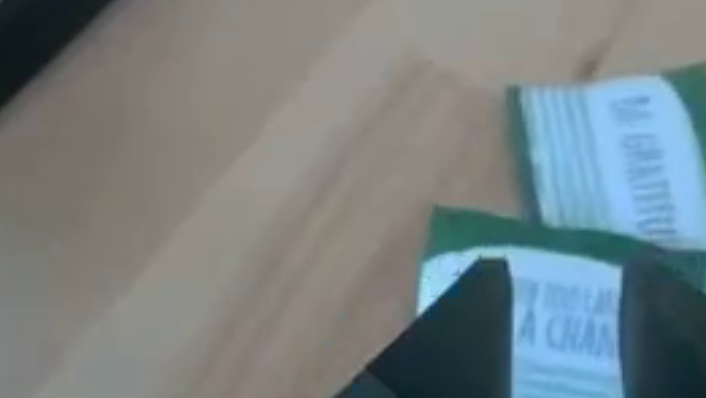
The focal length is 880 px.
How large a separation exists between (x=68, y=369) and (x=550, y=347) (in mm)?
79

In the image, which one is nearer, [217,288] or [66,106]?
[217,288]

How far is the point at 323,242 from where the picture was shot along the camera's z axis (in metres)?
0.157

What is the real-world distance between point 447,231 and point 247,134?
0.044 meters

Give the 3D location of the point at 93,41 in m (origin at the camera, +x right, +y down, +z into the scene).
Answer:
(-0.052, -0.032, 0.186)

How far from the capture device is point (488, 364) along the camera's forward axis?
81mm

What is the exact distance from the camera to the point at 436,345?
0.082 m

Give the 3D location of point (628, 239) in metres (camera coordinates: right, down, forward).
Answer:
(0.047, 0.007, 0.144)

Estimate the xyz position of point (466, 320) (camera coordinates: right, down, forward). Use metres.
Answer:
(0.012, 0.012, 0.087)

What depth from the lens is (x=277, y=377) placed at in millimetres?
146

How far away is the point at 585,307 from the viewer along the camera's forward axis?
0.140 m

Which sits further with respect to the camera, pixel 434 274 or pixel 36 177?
pixel 36 177

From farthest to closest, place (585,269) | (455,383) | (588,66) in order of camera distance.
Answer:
1. (588,66)
2. (585,269)
3. (455,383)

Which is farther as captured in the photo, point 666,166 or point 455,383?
point 666,166

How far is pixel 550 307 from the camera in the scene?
0.461ft

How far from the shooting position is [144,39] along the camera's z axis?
185 mm

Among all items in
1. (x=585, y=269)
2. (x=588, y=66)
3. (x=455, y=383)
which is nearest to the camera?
(x=455, y=383)

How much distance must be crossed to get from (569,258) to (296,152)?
0.055 m

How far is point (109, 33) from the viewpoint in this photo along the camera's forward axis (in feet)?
0.612

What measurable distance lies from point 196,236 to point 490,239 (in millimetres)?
52

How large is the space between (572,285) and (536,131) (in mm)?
32

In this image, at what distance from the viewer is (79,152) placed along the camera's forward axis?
17.3cm
